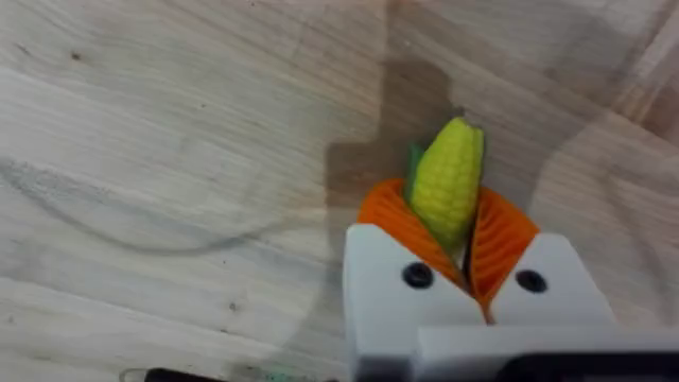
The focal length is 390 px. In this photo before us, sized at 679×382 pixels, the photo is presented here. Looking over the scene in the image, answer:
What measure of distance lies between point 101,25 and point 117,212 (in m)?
0.073

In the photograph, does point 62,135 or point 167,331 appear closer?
point 62,135

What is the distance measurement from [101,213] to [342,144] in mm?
103

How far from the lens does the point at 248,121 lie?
136mm

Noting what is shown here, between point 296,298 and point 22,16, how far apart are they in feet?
0.478

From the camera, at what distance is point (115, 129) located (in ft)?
0.450

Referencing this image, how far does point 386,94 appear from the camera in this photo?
0.131m

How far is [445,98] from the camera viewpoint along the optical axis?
13.2 cm

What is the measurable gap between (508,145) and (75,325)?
22.0 cm

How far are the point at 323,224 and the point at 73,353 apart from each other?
6.43 inches

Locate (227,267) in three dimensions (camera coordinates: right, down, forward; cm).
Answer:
(-4.9, 3.3, 17.5)

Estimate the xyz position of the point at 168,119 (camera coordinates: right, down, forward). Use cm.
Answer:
(-5.9, -2.6, 13.5)

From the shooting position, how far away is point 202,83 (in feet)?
0.420

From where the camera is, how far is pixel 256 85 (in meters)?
0.128

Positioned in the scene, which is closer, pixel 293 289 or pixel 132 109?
pixel 132 109

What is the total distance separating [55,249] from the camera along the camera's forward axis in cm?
16.8

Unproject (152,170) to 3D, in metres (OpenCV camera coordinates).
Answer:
(-0.070, -0.009, 0.146)

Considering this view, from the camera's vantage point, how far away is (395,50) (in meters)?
0.123

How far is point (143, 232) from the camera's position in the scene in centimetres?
16.3

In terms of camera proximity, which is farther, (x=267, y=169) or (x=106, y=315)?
(x=106, y=315)
